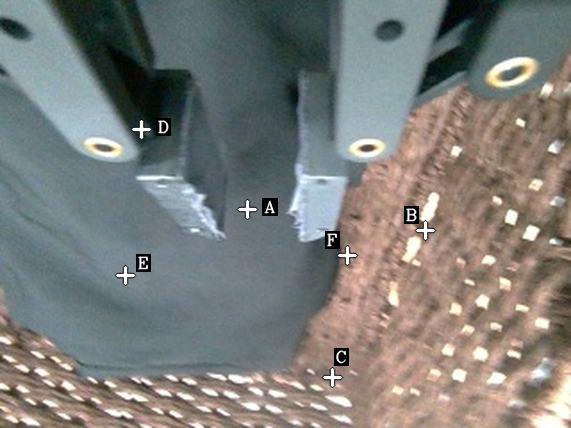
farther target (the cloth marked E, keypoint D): cloth marked E
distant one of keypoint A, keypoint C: keypoint C
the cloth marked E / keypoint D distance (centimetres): 9.3
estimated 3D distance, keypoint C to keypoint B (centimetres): 10.9
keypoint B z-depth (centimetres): 18.0
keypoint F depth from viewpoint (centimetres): 19.9
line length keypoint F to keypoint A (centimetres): 8.2
